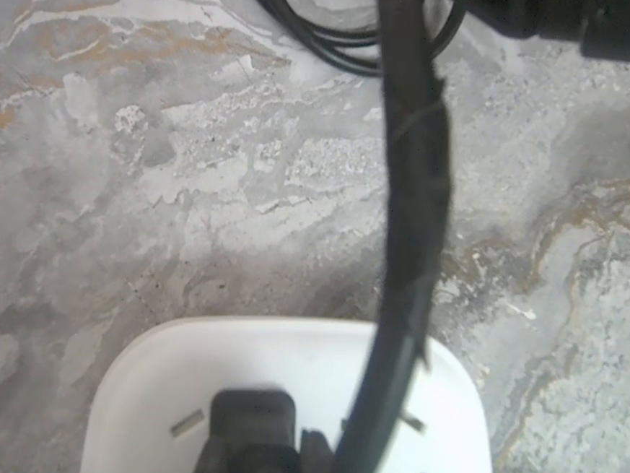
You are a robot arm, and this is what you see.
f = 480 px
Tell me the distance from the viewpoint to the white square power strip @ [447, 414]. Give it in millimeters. About 120 millimeters
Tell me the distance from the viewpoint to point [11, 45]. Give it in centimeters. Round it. About 13 centimeters
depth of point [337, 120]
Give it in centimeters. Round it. About 16 centimeters
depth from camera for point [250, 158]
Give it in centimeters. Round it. About 15 centimeters
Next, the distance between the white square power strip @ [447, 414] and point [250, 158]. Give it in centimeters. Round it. About 8 centimeters
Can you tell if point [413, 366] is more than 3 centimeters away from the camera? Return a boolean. True
